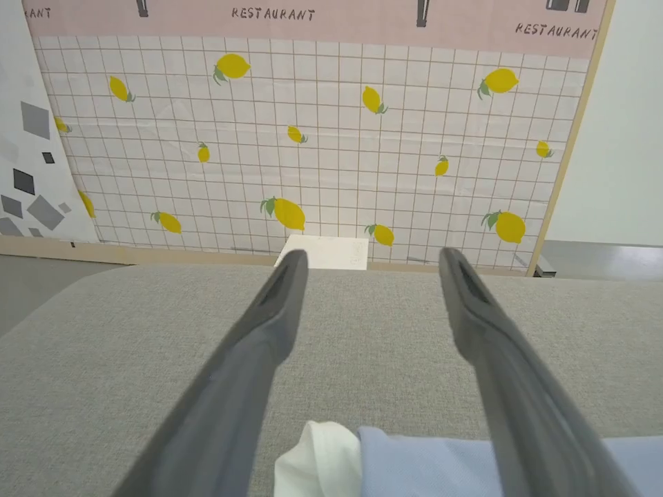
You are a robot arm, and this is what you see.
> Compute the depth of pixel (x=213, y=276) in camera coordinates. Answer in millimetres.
425 mm.
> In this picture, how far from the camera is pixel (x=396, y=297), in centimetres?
37.0 cm.
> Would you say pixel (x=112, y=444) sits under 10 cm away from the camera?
No.
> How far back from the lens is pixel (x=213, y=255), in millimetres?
1036 mm.
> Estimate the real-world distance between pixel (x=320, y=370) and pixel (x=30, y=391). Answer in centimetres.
23.4 cm.
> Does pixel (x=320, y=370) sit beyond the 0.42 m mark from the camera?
No.
